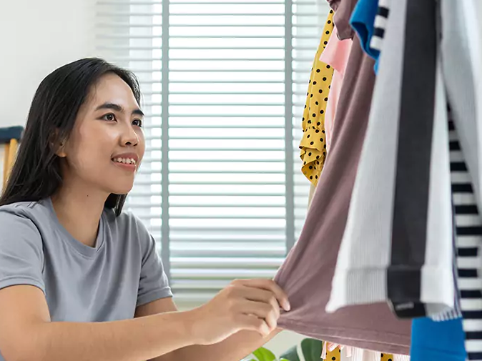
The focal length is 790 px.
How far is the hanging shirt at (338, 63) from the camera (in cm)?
138.5
